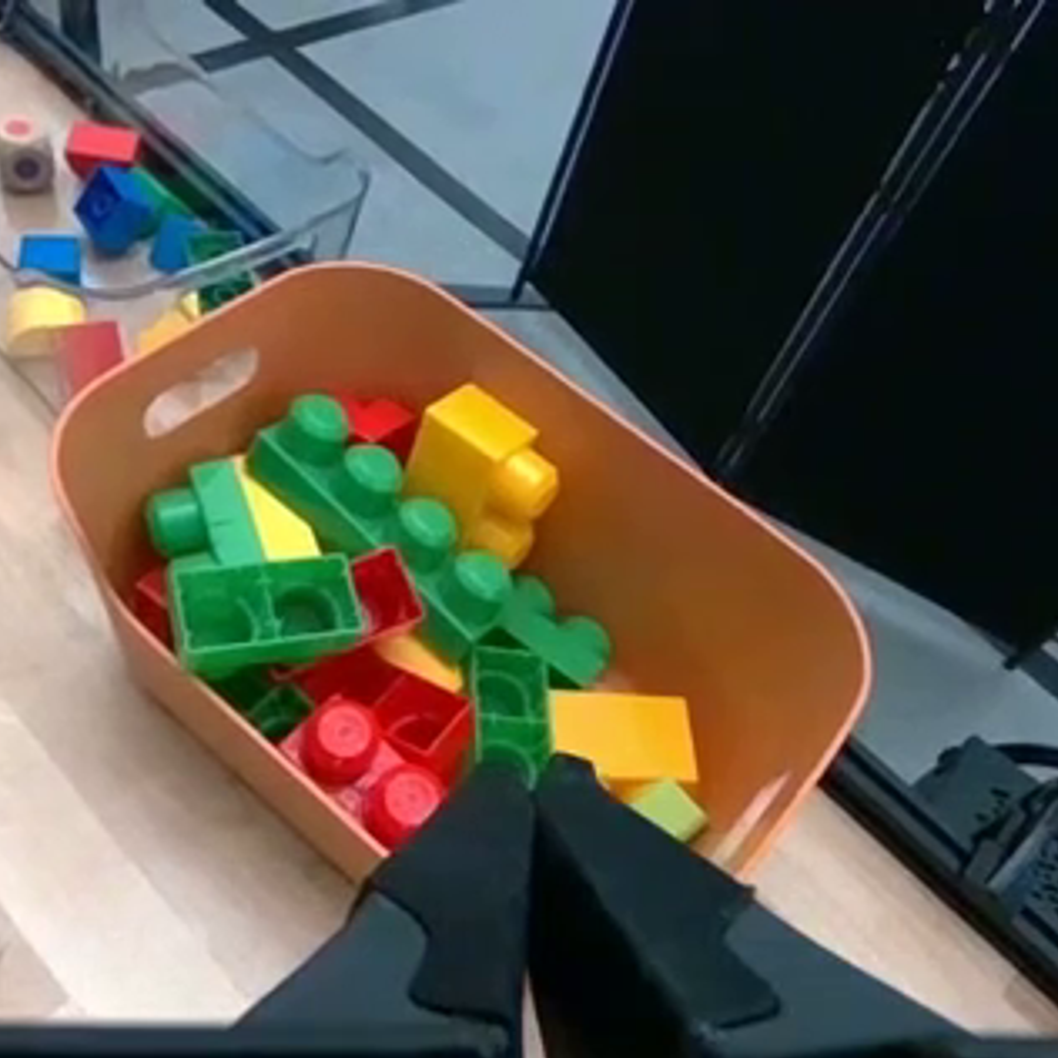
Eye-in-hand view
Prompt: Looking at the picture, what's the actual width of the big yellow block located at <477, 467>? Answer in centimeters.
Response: Around 6.4 centimeters.

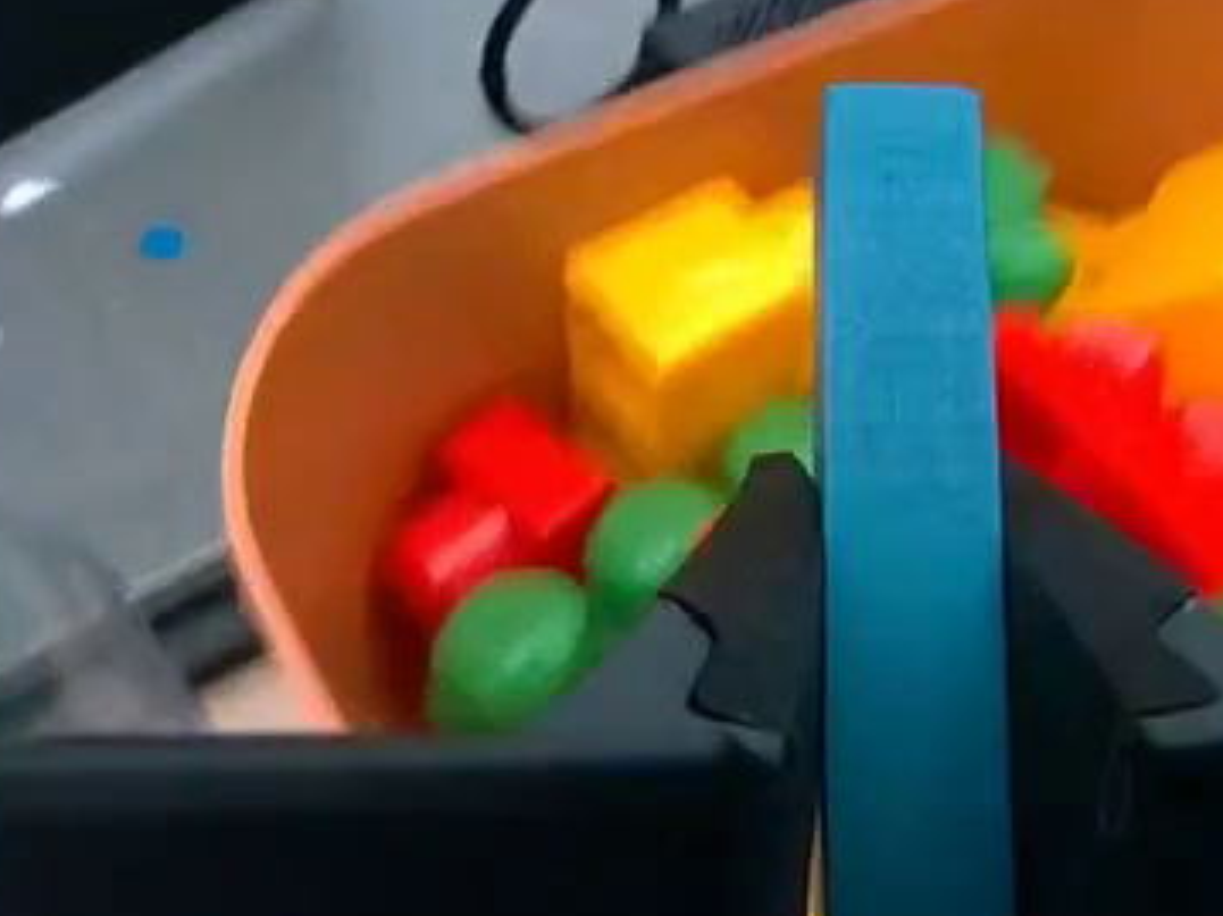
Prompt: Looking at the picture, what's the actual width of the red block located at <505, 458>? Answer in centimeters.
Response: Around 1.8 centimeters.

